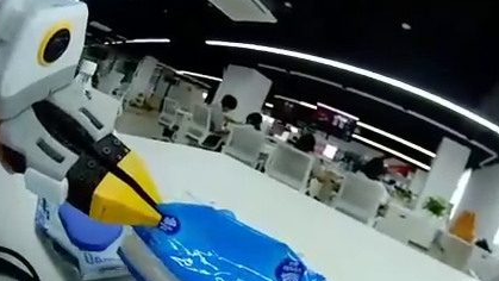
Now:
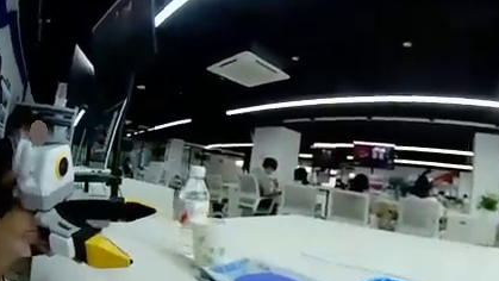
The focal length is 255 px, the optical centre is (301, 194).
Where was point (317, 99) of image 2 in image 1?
[298, 52]
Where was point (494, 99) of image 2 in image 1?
[475, 112]
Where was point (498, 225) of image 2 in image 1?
[438, 231]
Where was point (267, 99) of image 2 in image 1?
[248, 38]
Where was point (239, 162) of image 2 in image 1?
[204, 94]
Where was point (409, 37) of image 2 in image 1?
[409, 20]
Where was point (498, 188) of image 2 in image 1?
[449, 197]
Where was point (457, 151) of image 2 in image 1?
[420, 148]
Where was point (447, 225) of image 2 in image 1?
[386, 213]
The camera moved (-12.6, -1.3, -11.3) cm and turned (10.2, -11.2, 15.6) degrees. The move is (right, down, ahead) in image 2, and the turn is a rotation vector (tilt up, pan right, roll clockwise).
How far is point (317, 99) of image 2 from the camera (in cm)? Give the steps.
In image 1: (298, 52)
Lens distortion: too large to triangulate
Estimated depth ≈ 427.9 cm
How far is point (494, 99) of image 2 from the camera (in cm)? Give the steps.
In image 1: (475, 112)
Lens distortion: too large to triangulate
Estimated depth ≈ 306.9 cm
